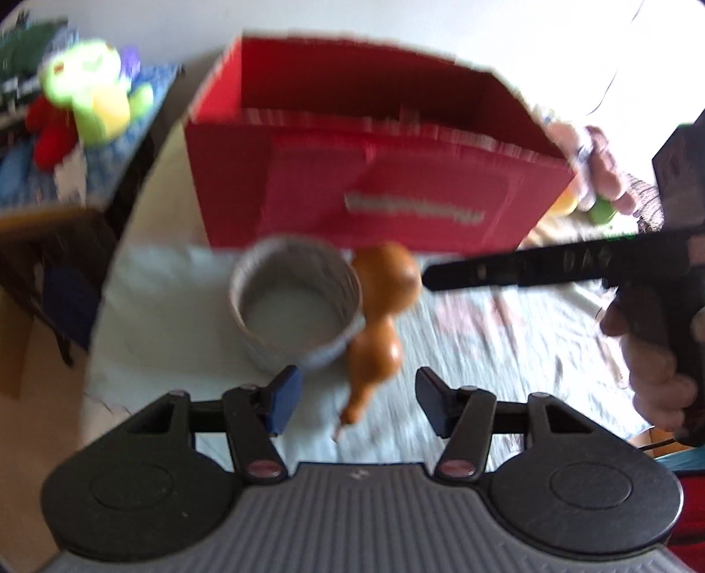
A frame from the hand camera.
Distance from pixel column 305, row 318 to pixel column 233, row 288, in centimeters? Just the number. 6.9
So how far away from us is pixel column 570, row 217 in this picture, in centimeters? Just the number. 40.6
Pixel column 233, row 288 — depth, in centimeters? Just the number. 19.3
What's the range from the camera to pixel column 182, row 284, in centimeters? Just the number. 24.1
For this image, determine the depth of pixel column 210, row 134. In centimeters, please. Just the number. 15.7
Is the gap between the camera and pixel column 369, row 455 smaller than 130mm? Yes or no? No.
